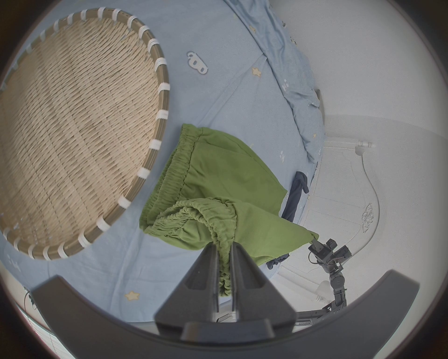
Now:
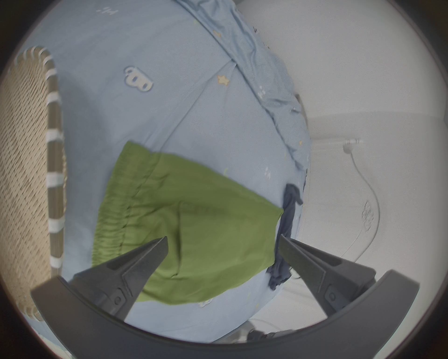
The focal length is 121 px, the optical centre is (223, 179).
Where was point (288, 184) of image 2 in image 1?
[297, 171]
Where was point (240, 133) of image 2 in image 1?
[265, 118]
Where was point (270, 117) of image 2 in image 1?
[290, 108]
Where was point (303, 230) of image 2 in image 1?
[305, 219]
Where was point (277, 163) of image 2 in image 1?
[291, 150]
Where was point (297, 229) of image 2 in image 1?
[300, 218]
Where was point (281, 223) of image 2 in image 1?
[287, 205]
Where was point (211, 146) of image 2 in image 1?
[244, 124]
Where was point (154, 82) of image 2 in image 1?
[208, 68]
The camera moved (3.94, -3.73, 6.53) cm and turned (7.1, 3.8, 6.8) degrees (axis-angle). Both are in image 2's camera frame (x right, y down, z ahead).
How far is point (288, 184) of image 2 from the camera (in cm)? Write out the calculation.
In image 1: (297, 171)
Lens distortion: too large to triangulate
Depth by eye ≈ 54.5 cm
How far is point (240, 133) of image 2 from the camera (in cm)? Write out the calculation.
In image 1: (265, 118)
Lens distortion: too large to triangulate
Depth by eye ≈ 28.5 cm
